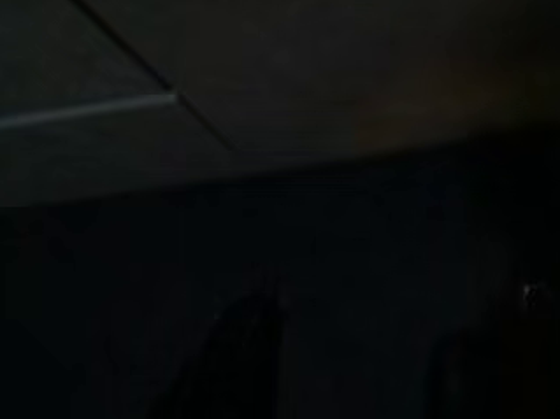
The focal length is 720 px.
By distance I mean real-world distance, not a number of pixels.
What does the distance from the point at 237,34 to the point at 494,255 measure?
44.3 centimetres

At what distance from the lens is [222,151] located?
503mm

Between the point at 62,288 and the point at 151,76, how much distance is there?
44.6 centimetres

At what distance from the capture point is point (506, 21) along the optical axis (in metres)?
0.305

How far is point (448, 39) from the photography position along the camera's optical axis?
1.054 feet

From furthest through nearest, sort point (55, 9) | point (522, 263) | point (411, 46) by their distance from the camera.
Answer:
point (522, 263)
point (411, 46)
point (55, 9)

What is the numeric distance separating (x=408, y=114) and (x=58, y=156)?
0.226 m

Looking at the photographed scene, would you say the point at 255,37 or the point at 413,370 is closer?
the point at 255,37

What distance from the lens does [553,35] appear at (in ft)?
1.092

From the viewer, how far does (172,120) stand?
40.9 centimetres

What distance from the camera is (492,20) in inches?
11.83

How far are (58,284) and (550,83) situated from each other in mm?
509

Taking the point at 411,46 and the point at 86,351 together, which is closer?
the point at 411,46

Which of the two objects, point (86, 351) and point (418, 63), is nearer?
point (418, 63)

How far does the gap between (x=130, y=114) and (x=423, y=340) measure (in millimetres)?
392

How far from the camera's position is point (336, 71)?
1.146ft

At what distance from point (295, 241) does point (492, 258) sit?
18.8 cm

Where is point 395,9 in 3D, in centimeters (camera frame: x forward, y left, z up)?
(27.8, -4.7, 8.0)

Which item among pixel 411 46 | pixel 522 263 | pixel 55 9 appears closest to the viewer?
pixel 55 9

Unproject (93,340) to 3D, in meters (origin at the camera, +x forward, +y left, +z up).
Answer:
(0.716, 0.177, -0.127)

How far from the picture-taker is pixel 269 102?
1.295ft

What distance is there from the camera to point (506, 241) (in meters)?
0.653

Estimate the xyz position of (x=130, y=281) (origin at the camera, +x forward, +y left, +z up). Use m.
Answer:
(0.713, 0.142, -0.070)
